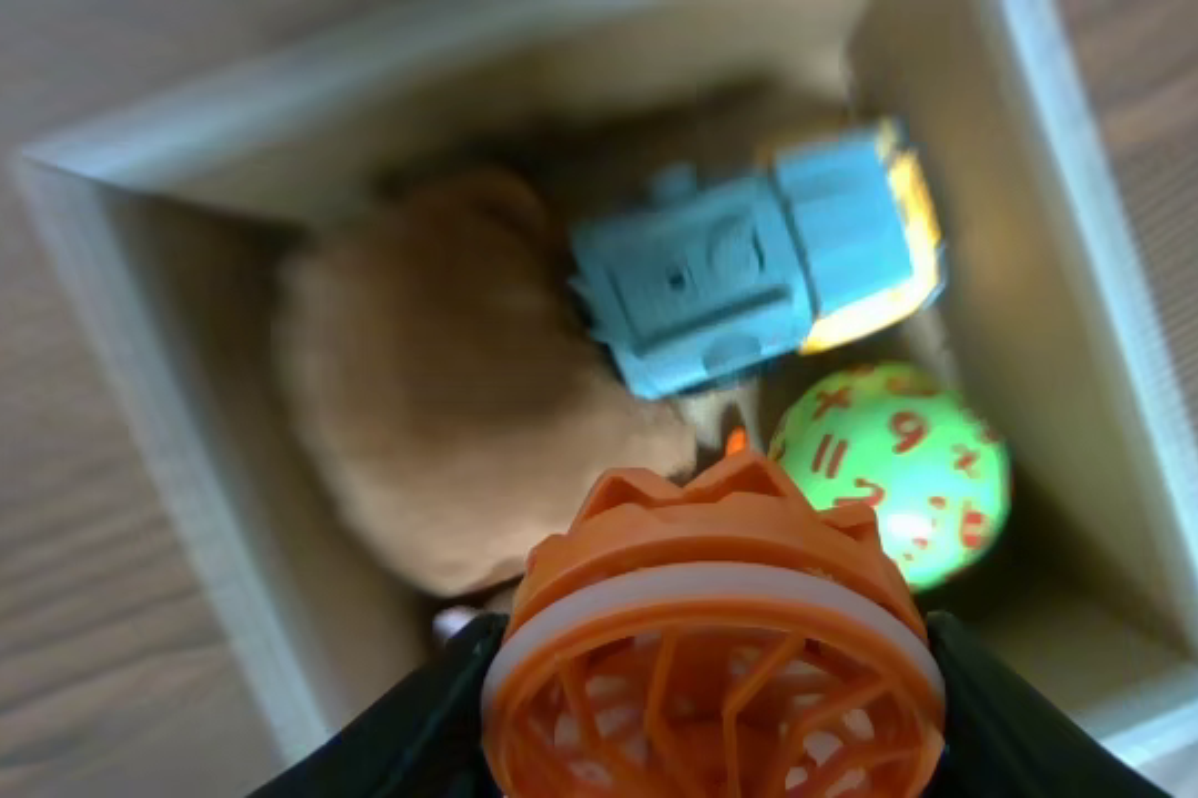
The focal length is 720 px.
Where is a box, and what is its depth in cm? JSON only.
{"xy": [176, 189], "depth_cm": 15.8}
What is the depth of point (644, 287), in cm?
16.5
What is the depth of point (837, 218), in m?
0.167
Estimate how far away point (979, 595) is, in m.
0.215
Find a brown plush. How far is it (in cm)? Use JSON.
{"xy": [466, 413], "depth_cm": 15.5}
